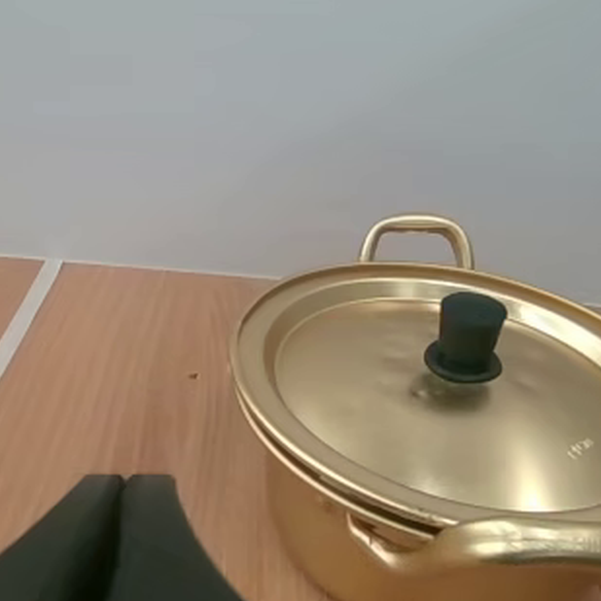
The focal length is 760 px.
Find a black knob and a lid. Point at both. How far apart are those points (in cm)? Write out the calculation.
Black knob: pixel (459, 356), depth ≈ 26.8 cm
Lid: pixel (448, 395), depth ≈ 26.2 cm
Gap across the image ≈ 1.5 cm
Depth gap = 26.8 - 26.2 = 0.6 cm
Distance = √(gap across the image² + depth gap²) = √(1.5² + 0.6²) = 1.6 cm
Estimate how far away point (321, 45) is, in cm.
42.0
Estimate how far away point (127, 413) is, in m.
0.369
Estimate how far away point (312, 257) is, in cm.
48.9
